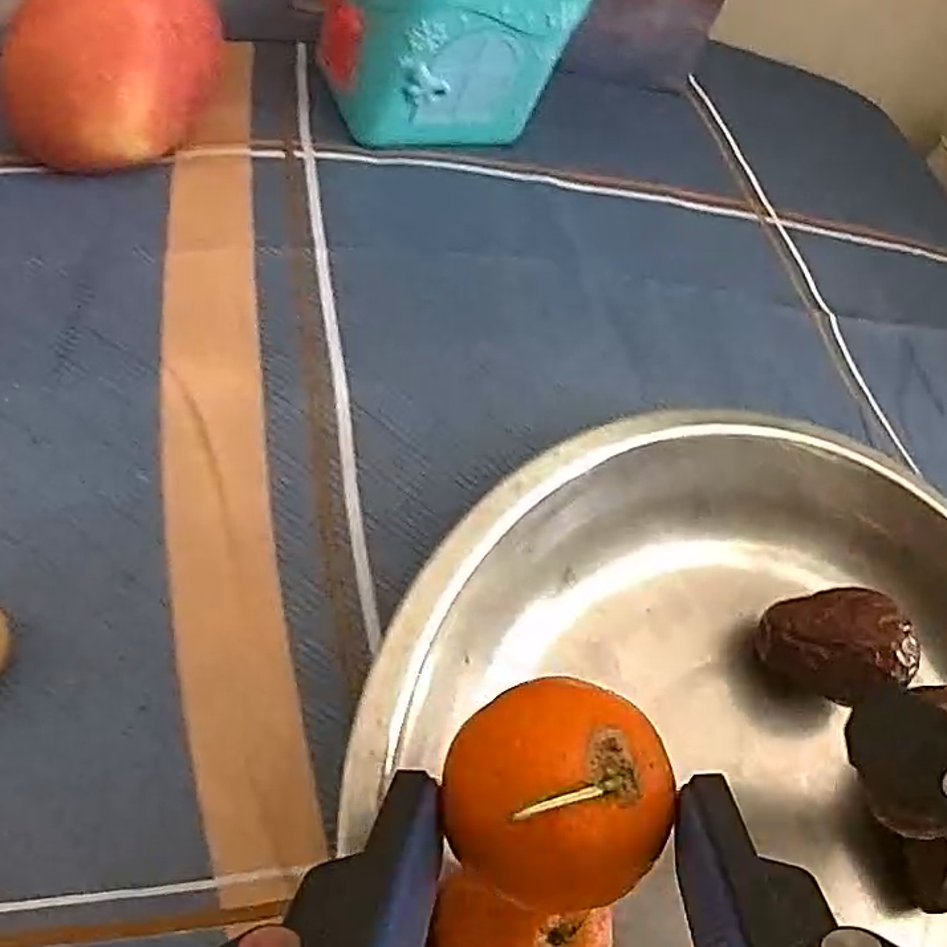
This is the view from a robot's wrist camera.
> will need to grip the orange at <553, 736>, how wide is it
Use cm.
Roughly 3.4 centimeters.
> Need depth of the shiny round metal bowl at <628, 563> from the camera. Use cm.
Roughly 21.3 centimeters.
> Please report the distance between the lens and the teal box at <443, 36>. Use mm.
Roughly 220 millimeters.
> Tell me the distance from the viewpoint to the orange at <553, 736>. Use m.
Roughly 0.114 meters.
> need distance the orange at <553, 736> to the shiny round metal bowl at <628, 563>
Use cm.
Roughly 10.5 centimeters.
